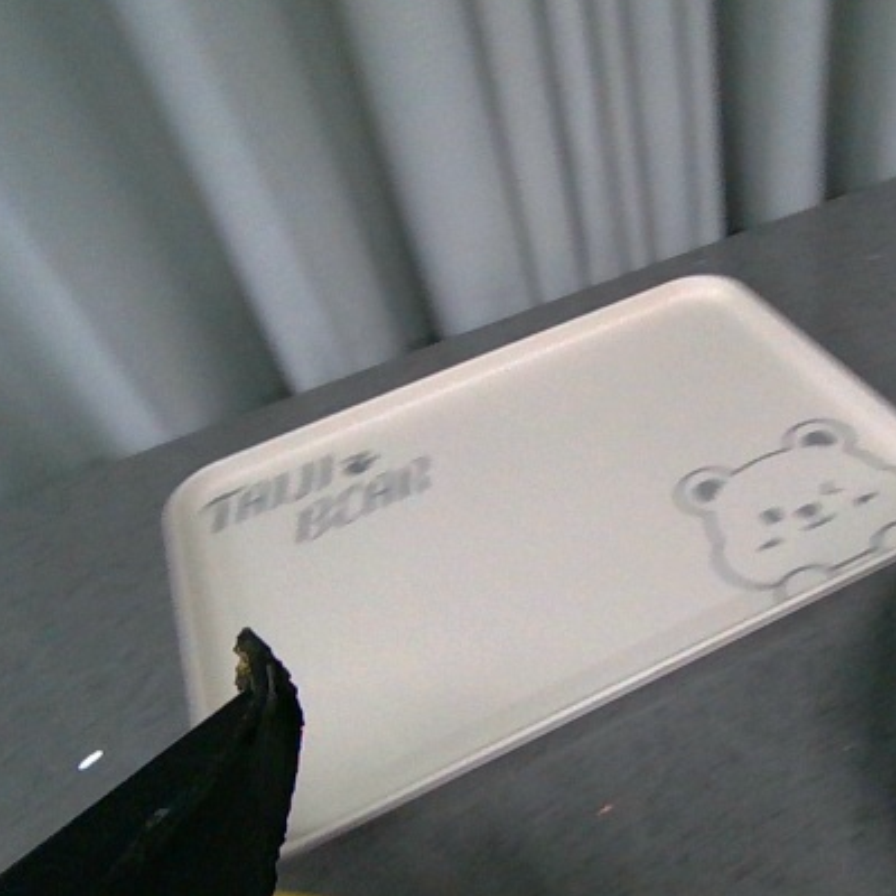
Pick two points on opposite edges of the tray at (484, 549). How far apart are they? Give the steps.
Physical span ≈ 39.3 cm
Opposite edges: (189, 691), (844, 369)
Span in the image = √((844 - 189)² + (691 - 369)²) = 730 px
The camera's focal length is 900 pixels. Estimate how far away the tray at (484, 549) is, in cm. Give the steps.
Distance = focal length · physical span / span in the image = 900 · 39.3 / 730 = 48.5 cm
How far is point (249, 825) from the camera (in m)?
0.086
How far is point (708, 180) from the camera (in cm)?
60.9
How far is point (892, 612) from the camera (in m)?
0.404
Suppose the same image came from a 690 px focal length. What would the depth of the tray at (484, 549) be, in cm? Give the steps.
Distance = focal length · physical span / span in the image = 690 · 39.3 / 730 = 37.1 cm
